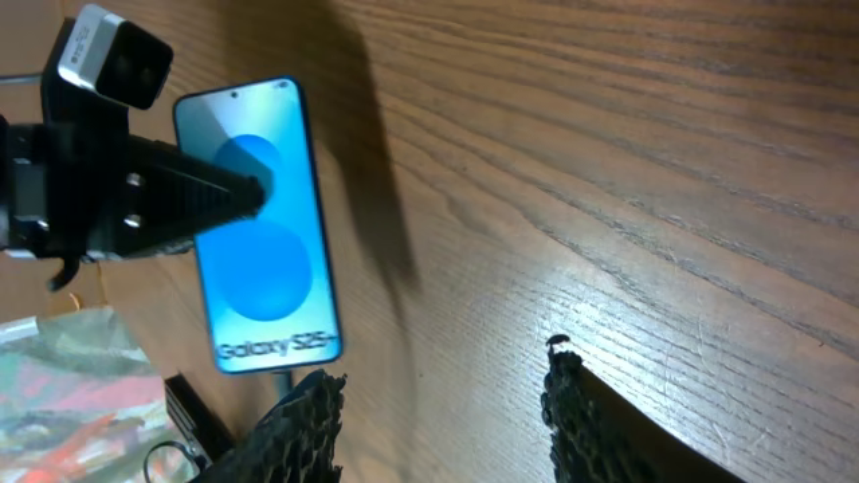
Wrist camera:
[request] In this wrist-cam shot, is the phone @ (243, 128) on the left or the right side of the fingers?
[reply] left
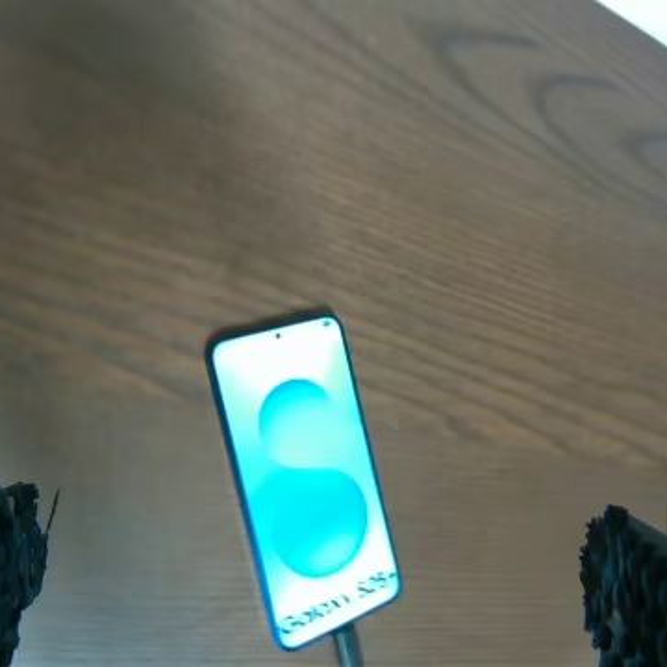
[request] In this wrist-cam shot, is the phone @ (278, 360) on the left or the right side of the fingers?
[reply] left
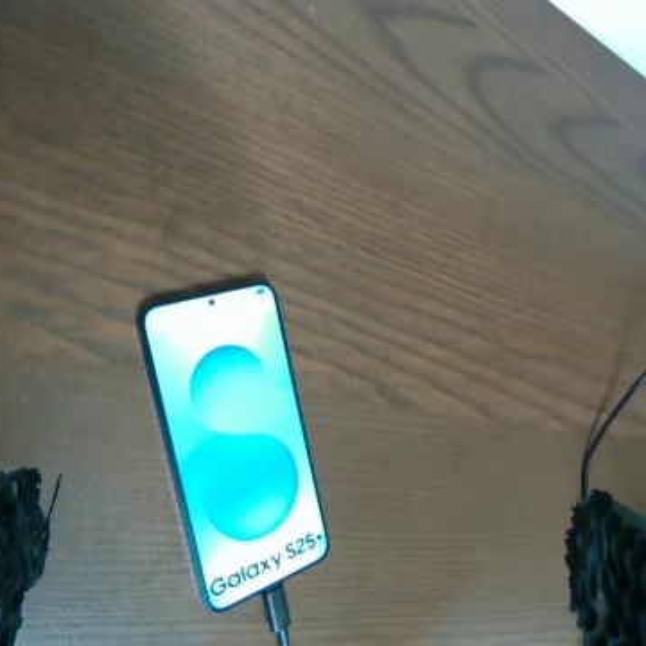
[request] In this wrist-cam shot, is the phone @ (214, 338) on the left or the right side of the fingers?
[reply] left
